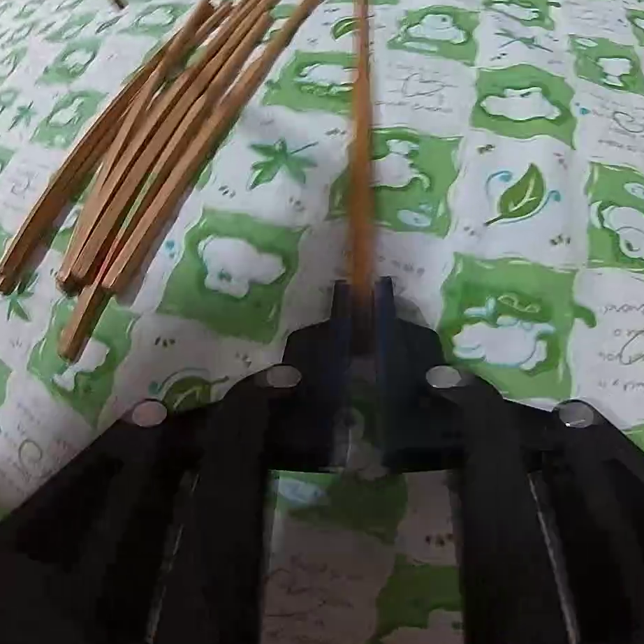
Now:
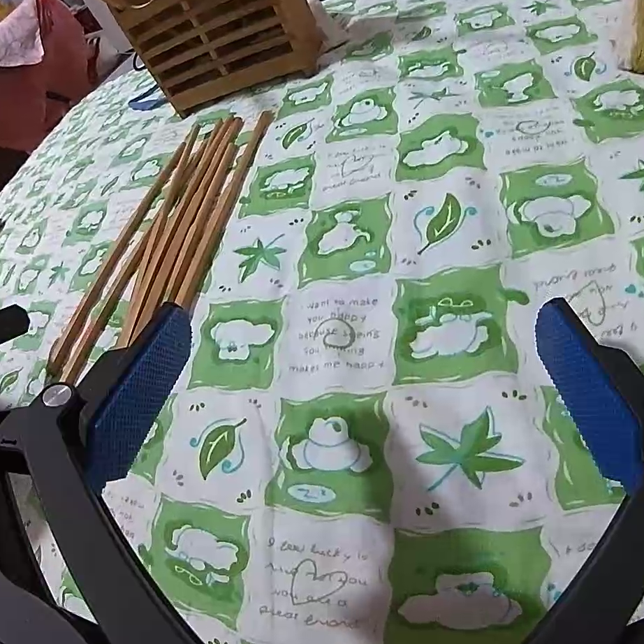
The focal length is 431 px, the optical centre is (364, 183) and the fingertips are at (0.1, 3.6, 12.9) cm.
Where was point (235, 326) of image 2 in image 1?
[233, 247]
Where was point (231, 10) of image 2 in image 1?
out of view
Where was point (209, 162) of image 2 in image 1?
[236, 27]
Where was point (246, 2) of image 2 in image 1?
out of view
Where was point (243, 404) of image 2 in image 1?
[227, 357]
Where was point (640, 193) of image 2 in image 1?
out of view
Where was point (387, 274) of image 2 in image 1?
[443, 239]
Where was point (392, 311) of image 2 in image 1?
[441, 290]
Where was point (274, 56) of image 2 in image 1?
out of view
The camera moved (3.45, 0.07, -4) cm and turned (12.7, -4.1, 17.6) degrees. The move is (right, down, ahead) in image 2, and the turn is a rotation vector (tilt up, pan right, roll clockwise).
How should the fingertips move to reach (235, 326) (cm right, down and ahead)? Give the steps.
Match in image 1: (233, 247)
Lens distortion: too large to triangulate
Depth by eye ≈ 17.4 cm
Right of the camera ≈ -5.6 cm
Down from the camera ≈ 6.2 cm
Offset = (right, down, depth) - fingertips = (-5.6, 6.2, 17.4) - (0.1, 3.6, 12.9) = (-5.7, 2.6, 4.5) cm
Is that point where the fingertips would close? no
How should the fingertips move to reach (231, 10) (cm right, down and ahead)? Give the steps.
Match in image 1: out of view, so can't triangulate
Depth by eye ≈ 30.3 cm
Right of the camera ≈ -10.3 cm
Down from the camera ≈ -13.4 cm
Offset = (right, down, depth) - fingertips = (-10.3, -13.4, 30.3) - (0.1, 3.6, 12.9) = (-10.4, -17.0, 17.4) cm
Is that point where the fingertips would close? no
